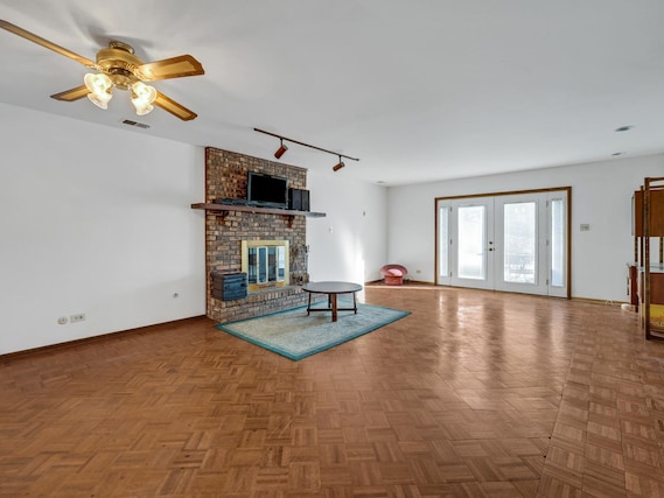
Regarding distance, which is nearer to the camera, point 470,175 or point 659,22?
point 659,22

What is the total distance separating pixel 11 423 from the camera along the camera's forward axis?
2.04m

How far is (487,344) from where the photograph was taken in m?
3.61

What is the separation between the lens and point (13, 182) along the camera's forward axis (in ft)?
10.2

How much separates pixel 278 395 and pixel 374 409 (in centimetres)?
74

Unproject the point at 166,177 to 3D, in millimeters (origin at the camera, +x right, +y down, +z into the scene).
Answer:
(-2304, -986, 4265)

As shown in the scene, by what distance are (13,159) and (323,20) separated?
3.46m

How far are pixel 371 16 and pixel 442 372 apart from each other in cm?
282

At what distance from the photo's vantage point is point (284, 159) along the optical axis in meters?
5.38

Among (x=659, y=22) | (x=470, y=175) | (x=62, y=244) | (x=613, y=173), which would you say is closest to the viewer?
(x=659, y=22)

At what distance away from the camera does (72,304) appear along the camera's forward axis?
349 cm

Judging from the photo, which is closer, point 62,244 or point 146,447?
point 146,447

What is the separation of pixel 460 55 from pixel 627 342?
12.5 ft

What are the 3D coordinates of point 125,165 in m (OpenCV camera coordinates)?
(-2.62, -1.06, 3.88)

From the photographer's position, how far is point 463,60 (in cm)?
239

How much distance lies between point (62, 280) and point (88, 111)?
1880 millimetres

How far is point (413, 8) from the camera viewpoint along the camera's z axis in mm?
1843

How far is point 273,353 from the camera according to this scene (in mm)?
3283

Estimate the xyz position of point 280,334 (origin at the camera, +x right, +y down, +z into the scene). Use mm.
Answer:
(-652, 1070, 3906)

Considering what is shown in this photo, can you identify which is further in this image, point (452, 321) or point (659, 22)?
point (452, 321)

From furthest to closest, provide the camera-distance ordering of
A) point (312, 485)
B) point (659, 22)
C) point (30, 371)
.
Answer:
point (30, 371) → point (659, 22) → point (312, 485)

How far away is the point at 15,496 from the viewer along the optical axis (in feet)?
4.82

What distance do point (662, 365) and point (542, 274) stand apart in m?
3.54
